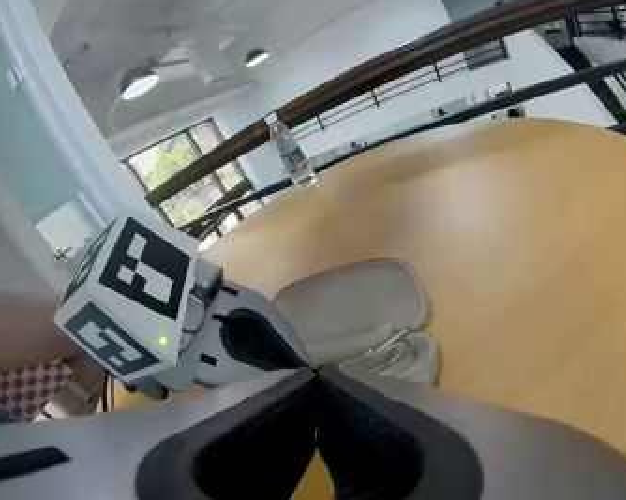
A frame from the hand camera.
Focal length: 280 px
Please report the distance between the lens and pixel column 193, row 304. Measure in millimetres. About 197 mm from the camera.
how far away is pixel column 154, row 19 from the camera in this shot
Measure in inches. Approximately 126.9 in.
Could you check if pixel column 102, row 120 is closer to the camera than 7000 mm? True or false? true
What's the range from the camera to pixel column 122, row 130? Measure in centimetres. Approximately 388.3 cm.
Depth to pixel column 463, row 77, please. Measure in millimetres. Pixel column 463, row 77 sits about 4837 mm away.
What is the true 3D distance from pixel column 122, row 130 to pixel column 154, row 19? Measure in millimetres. approx 1824 mm
